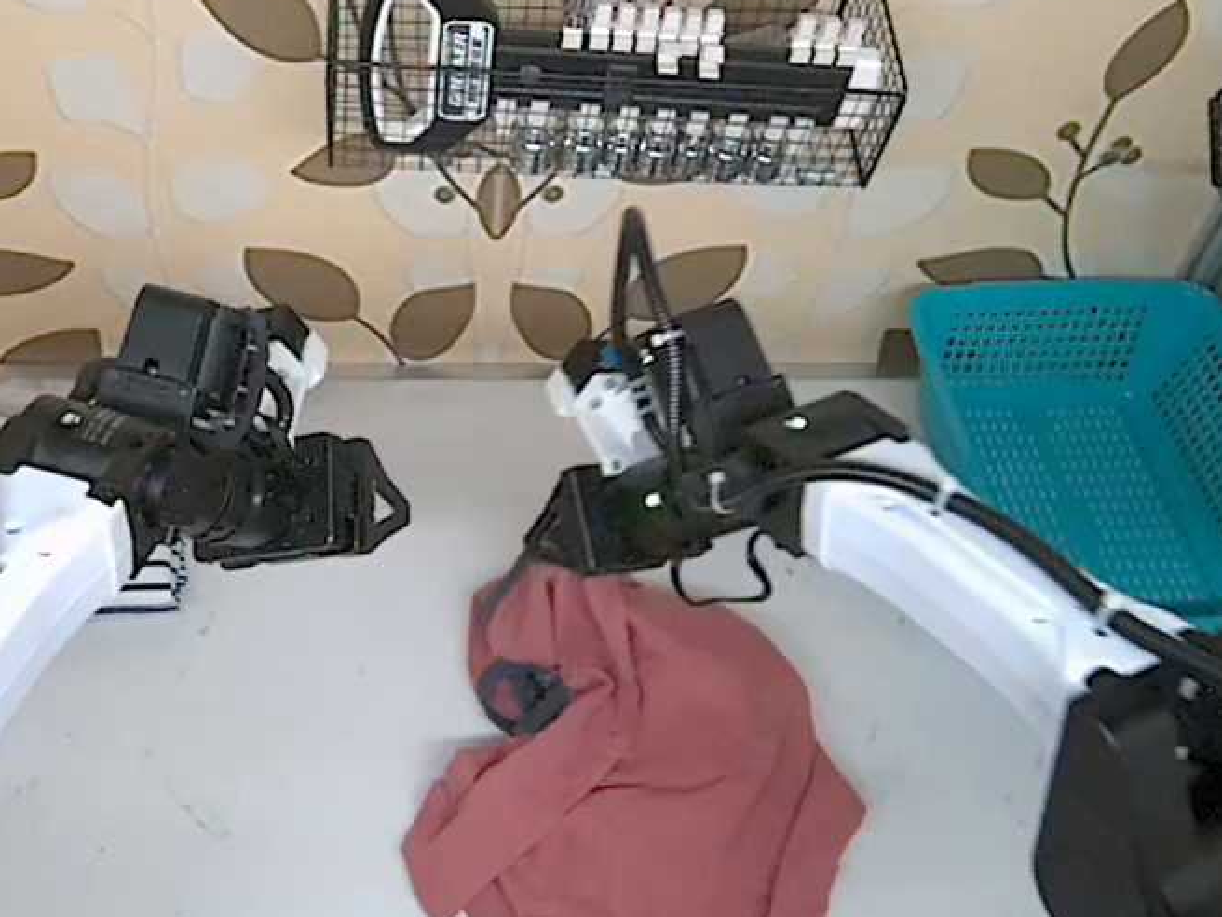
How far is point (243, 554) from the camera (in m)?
0.75
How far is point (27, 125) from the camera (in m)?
1.07
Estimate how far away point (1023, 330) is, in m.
1.17
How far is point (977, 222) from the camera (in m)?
1.13
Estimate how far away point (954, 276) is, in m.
1.18
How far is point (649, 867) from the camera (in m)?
0.92
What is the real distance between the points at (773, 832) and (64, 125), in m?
0.74
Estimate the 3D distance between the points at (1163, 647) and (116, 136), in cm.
83.3
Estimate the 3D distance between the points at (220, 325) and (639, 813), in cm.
44.4
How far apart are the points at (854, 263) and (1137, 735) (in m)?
0.74
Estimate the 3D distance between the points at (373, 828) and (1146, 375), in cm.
77.7
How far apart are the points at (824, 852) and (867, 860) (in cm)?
3.3
